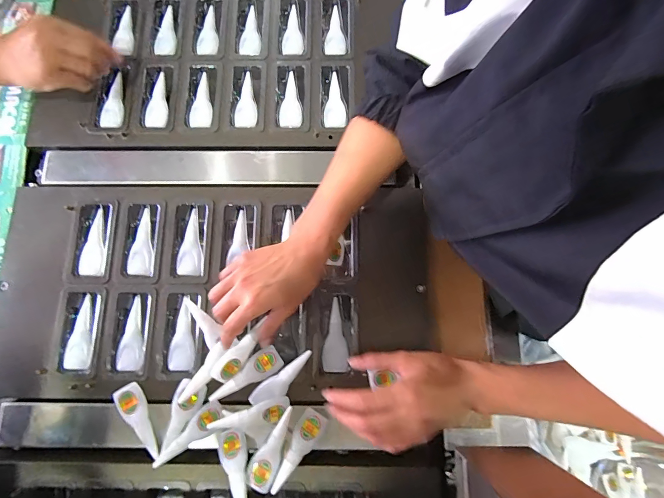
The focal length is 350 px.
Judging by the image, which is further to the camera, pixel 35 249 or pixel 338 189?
pixel 35 249

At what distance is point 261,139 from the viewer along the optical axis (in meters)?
0.47

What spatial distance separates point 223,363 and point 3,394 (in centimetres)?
27.3

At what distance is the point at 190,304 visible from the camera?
41.0cm

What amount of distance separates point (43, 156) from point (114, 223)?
0.15 m

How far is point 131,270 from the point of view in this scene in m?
0.43

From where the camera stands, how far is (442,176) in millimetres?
245

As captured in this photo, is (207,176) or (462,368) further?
(207,176)

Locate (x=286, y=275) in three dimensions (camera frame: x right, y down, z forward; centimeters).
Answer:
(-4.6, 2.7, 34.8)

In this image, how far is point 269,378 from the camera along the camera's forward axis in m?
0.40

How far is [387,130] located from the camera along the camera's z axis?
1.144 ft

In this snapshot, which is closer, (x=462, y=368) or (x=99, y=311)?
(x=462, y=368)

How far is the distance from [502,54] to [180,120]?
422 millimetres

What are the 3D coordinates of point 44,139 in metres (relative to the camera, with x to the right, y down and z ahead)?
(-0.387, -0.148, 0.469)

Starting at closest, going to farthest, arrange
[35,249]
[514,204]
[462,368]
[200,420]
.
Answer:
[514,204] → [462,368] → [200,420] → [35,249]

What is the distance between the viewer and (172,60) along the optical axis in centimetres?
49.2

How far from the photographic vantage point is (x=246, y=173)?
18.18 inches

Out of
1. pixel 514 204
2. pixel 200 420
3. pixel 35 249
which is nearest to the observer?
pixel 514 204

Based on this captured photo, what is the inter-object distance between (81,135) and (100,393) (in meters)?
0.34

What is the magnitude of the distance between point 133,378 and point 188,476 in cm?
12.5

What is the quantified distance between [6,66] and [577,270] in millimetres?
599

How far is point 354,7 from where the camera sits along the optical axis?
505mm

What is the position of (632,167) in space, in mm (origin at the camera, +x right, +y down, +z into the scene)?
(126, -34, 146)
